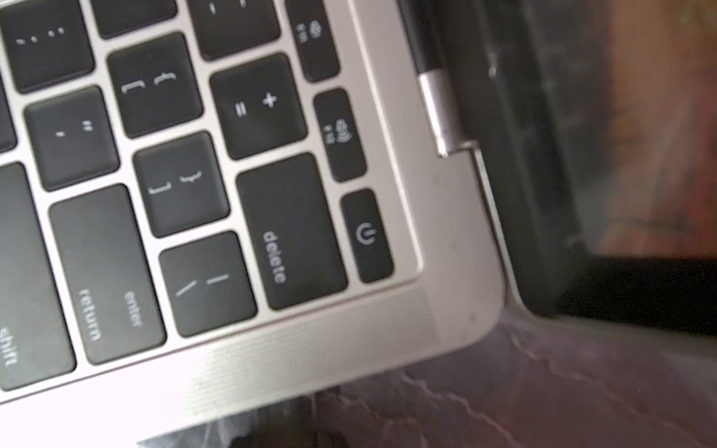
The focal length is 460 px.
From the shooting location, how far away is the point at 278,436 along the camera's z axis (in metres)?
0.094

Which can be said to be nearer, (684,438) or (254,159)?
(254,159)

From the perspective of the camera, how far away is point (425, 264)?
0.088 meters

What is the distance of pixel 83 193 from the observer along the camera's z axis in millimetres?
77

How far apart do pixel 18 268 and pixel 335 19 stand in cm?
7.3

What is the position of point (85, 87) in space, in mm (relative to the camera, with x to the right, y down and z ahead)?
(-51, -24, 76)

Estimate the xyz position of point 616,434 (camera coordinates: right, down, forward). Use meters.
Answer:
(0.052, 0.040, 0.107)

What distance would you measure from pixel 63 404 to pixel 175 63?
64 millimetres

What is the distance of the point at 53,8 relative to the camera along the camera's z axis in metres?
0.075

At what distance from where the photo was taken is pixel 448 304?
89 mm

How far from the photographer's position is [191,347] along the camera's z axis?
8.2 cm

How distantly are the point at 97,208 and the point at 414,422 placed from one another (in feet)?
0.247

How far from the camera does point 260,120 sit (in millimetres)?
82

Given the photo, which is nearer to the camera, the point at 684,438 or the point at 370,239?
the point at 370,239

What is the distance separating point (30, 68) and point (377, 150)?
6.6 cm

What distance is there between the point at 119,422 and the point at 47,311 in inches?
0.94

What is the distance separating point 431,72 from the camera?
8.6 centimetres

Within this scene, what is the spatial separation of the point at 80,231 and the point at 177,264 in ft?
0.063

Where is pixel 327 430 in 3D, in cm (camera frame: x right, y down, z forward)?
(-0.7, 4.0, 9.7)

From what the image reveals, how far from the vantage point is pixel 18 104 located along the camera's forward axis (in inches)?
2.93
